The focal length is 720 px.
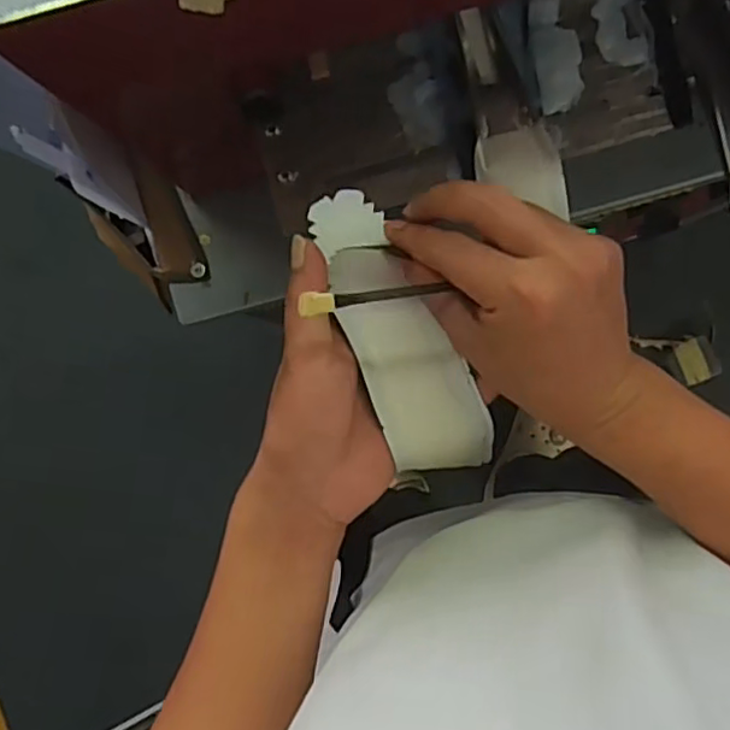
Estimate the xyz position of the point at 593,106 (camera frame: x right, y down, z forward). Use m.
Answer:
(0.144, -0.163, 0.451)

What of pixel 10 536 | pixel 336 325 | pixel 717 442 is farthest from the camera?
pixel 10 536

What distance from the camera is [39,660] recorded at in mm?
1370

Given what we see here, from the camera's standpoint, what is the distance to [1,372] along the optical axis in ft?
4.49

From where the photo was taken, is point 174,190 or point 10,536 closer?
point 174,190

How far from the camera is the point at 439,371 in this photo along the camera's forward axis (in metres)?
0.38

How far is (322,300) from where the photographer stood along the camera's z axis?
0.30 meters

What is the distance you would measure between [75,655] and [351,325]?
129.3 cm

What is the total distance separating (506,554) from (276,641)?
0.12m

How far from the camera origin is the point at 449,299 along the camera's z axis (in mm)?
340

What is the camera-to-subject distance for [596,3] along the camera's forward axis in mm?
444

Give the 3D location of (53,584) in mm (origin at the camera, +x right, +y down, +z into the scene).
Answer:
(-598, 423, 1396)

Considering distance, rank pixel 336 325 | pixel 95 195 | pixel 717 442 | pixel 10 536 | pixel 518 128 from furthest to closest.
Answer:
pixel 10 536 > pixel 95 195 > pixel 518 128 > pixel 336 325 > pixel 717 442

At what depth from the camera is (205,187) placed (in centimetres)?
58.2

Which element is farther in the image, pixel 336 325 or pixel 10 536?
pixel 10 536

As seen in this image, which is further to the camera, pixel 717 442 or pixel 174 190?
pixel 174 190

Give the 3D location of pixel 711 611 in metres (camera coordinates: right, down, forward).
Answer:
(0.144, 0.103, 0.294)

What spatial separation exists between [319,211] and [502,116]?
0.501 ft

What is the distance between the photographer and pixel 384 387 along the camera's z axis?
1.219 feet

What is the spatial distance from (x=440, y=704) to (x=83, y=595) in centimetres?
131.3

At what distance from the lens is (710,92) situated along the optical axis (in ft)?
1.44

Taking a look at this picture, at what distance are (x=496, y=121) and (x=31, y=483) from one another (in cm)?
125.6

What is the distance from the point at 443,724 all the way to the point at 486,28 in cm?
38.8
